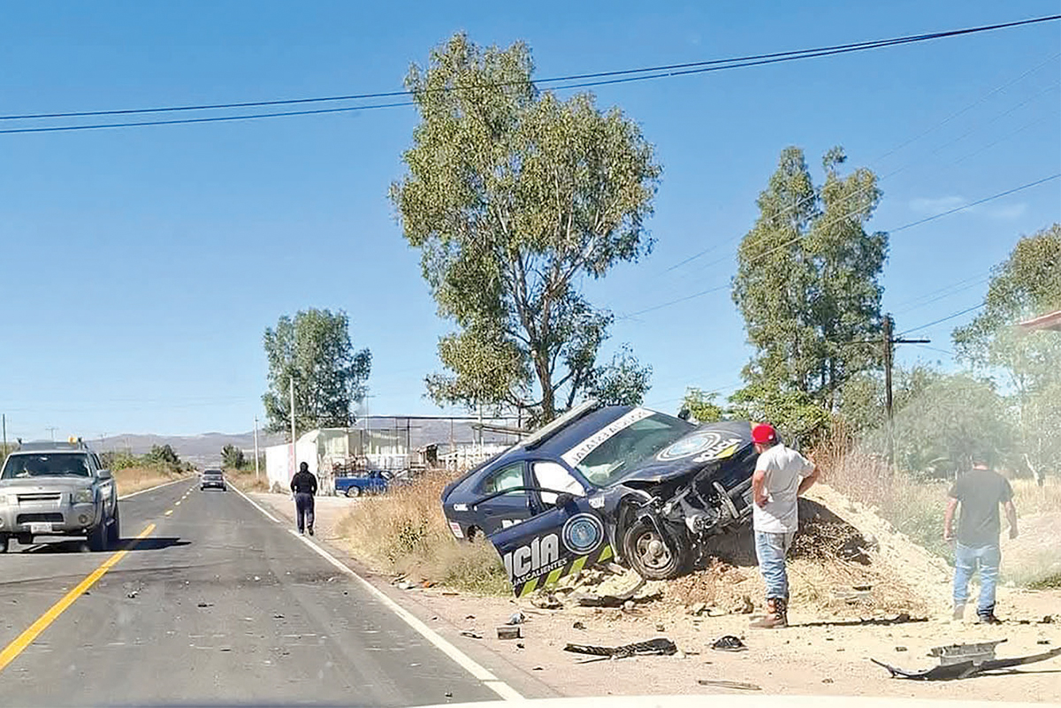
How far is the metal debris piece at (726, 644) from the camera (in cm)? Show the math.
Edges: (710, 645), (745, 645)
Actual size ≈ 29.8 cm
Size in the image = 745 − 710 = 35 px
Focal length ≈ 1230 px
Depth = focal length × actual size / size in the image = 1230 × 29.8 / 35 = 1047.3 cm
